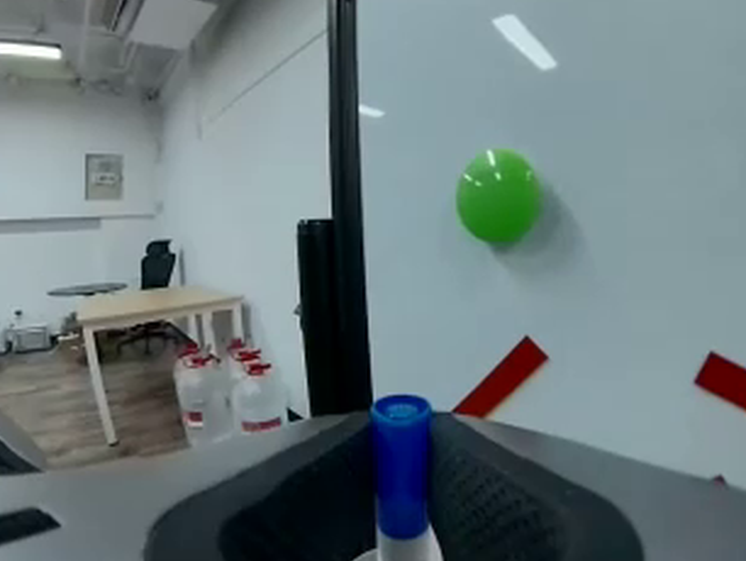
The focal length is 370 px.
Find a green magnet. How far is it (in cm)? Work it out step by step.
Pixel: (498, 191)
Opposite edges: (498, 150), (498, 242)
Size in pixels = 242 - 150 = 92 px
Actual size ~ 2.9 cm
Distance from the camera = focal length * actual size / size in pixels = 370 * 2.9 / 92 = 11.7 cm
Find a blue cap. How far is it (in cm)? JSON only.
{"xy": [401, 420], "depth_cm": 10.0}
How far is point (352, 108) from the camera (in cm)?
16.8
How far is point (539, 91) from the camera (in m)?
0.109
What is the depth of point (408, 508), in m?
0.098
